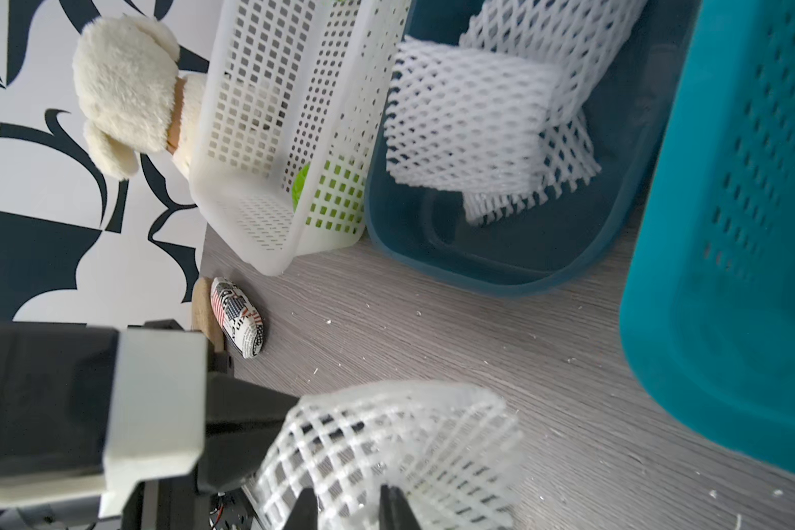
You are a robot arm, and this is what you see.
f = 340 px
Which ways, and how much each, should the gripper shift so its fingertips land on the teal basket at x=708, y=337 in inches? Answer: To get to the teal basket: 4.7 in to the right, 1.1 in up and 1.5 in forward.
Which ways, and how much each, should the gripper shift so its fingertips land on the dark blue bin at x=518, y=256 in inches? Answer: To get to the dark blue bin: 4.4 in to the right, 0.4 in up and 6.6 in forward.
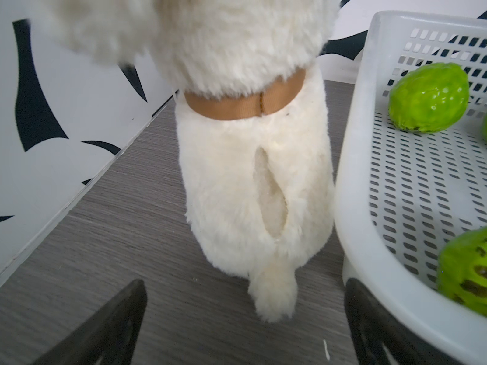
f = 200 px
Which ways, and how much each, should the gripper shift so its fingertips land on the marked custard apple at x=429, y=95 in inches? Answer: To get to the marked custard apple at x=429, y=95: 8.2 in to the right, 2.4 in up and 6.9 in forward.
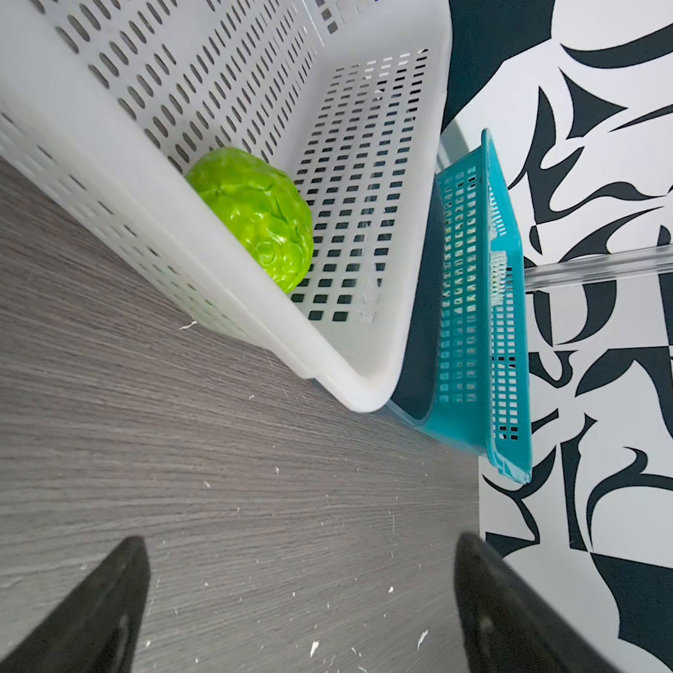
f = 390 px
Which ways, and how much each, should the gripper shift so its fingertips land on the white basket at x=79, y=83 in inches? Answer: To get to the white basket: 1.6 in to the left, 3.7 in up and 0.9 in forward.
